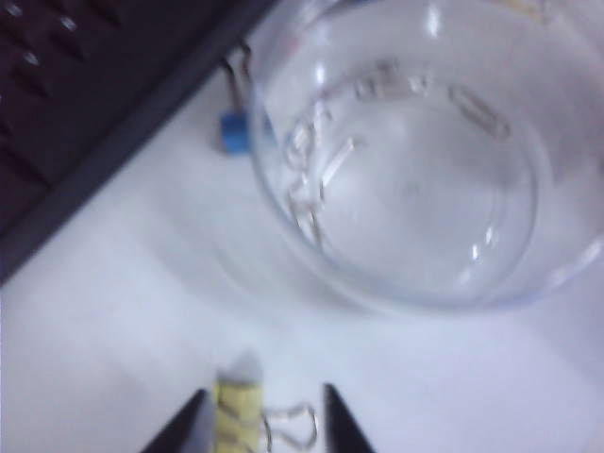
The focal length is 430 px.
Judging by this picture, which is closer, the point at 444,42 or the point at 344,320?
the point at 344,320

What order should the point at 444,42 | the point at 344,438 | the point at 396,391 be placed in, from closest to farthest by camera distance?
the point at 344,438 → the point at 396,391 → the point at 444,42

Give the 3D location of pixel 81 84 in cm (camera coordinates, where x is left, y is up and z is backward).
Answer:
(8.5, 5.3, -15.9)

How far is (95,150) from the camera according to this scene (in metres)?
0.16

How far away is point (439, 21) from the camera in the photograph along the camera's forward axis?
0.17 meters

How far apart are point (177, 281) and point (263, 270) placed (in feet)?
0.11

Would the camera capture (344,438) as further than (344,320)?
No

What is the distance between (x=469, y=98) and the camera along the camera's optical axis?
0.17m

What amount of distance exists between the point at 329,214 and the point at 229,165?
0.150 feet

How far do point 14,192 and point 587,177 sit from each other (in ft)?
0.69

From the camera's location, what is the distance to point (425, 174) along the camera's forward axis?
0.17 meters

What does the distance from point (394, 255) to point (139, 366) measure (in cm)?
10.3

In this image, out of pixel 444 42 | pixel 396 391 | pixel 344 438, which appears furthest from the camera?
pixel 444 42

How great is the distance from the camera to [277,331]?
0.16 metres

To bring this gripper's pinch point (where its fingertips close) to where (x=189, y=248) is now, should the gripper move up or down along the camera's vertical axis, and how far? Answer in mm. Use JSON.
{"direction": "up", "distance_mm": 30}

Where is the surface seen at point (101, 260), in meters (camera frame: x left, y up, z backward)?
(0.081, -0.013, -0.167)

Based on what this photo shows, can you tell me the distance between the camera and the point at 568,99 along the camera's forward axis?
6.77 inches

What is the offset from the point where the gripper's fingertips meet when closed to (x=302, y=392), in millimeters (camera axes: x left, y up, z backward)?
(-7, -21, -58)

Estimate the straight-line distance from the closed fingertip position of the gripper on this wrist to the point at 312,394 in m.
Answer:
0.06

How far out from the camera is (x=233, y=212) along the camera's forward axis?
6.66 inches

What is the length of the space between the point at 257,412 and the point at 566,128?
16.0 cm

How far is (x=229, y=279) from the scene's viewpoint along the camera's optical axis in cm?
16.3

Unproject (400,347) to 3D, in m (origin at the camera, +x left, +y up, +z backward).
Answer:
(-0.033, -0.043, -0.155)

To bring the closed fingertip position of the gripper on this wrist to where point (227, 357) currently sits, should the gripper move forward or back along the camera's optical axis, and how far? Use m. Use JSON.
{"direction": "forward", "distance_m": 0.062}

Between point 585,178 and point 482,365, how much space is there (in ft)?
0.27

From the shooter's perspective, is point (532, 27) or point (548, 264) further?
point (532, 27)

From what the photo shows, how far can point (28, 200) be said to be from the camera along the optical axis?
15.5 centimetres
